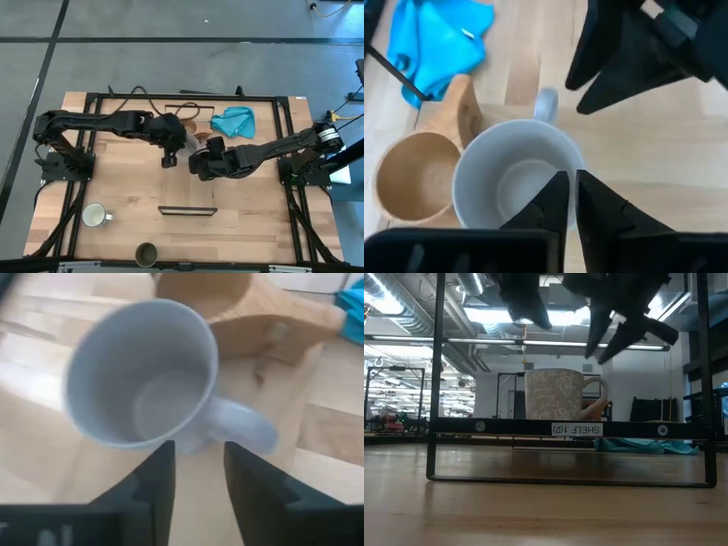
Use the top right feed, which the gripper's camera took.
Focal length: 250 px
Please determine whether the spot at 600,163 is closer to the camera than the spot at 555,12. Yes
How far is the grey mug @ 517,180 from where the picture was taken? It's roughly 10.9 in from the lens.
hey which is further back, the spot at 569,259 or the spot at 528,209 The farther one is the spot at 569,259.
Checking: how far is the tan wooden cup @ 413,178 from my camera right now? Roughly 9.9 in from the viewpoint.
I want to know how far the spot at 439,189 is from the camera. Roughly 10.3 in.
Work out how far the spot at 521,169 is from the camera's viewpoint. 11.1 in from the camera.
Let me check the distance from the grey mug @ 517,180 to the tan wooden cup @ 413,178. Around 4.2 in.
